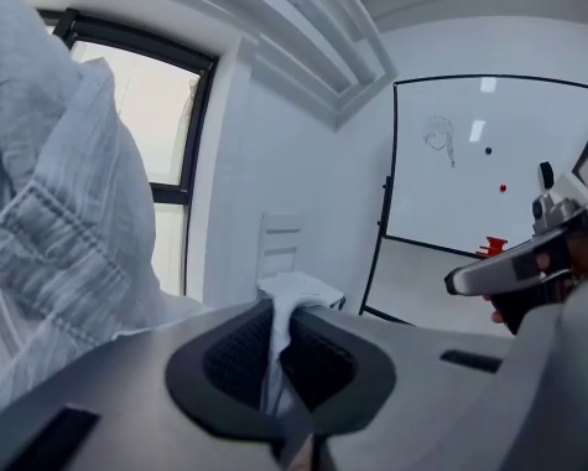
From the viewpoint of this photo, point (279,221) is 118.4 cm away.
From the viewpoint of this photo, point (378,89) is 117.6 cm away.
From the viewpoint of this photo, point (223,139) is 75.2 cm away.
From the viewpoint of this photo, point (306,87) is 110.8 cm away.
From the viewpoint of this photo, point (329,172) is 150.9 cm away.
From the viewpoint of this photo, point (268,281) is 116.3 cm away.
